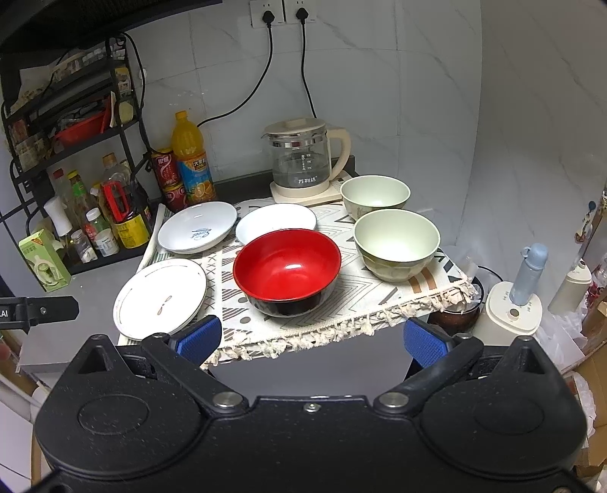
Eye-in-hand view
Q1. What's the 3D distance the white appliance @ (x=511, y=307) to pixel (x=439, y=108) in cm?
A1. 69.0 centimetres

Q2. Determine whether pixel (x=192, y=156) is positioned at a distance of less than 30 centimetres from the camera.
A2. No

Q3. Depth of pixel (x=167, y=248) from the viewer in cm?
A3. 55.4 centimetres

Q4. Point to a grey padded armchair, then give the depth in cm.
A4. The camera can't see the grey padded armchair from here.

